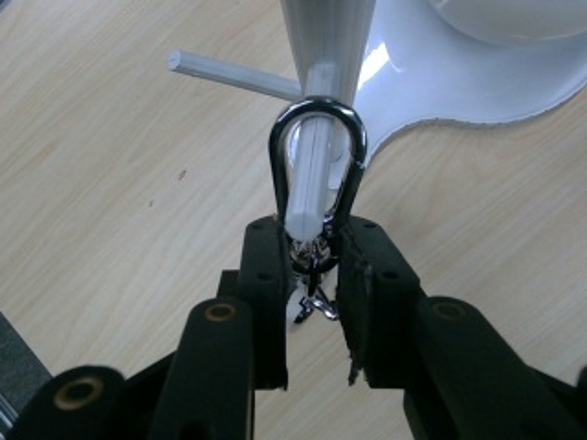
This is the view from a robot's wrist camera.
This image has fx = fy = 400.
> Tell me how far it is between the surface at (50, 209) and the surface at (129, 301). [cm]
I get 9.8 centimeters.
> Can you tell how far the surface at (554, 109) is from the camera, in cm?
It's roughly 27.8 centimeters from the lens.
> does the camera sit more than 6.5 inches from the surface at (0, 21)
yes
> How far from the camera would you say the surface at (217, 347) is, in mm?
Close to 62 millimeters.
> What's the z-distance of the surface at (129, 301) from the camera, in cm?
Close to 30.5 centimeters.
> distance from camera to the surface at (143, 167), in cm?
Depth: 30.4 centimeters.
